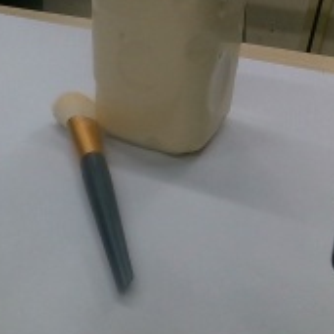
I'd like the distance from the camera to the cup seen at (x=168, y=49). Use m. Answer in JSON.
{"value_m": 0.243}
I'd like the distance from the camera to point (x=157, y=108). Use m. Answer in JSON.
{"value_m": 0.267}
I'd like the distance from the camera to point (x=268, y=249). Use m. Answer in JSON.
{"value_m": 0.227}
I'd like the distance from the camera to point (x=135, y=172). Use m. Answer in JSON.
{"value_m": 0.274}
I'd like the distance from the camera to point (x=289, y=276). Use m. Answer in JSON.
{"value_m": 0.214}
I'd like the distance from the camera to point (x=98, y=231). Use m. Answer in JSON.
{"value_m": 0.228}
